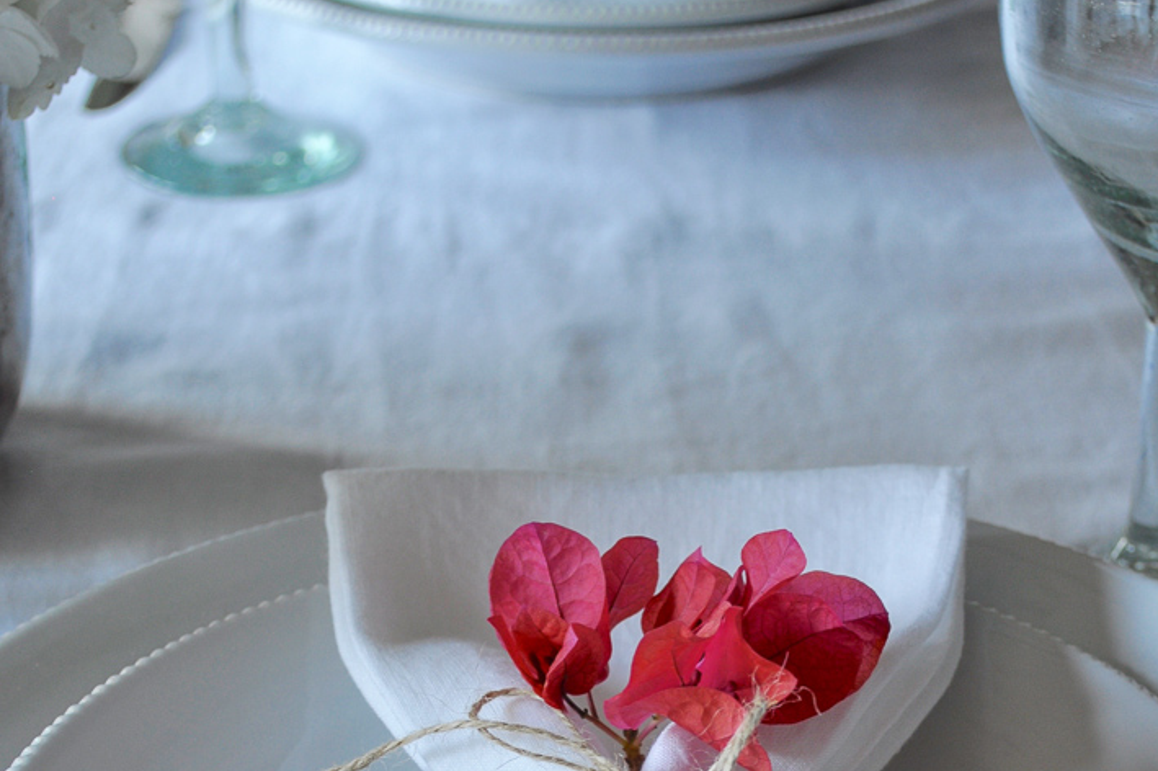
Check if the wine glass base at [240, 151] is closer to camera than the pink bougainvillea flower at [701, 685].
No.

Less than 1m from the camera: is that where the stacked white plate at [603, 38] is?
Yes.

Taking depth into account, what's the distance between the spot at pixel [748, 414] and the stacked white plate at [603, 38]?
0.157m.

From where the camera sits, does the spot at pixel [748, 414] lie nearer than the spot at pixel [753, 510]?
No.

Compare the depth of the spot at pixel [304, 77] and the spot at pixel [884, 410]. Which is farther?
The spot at pixel [304, 77].

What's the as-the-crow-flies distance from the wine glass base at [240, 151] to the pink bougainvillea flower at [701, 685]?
0.373m.

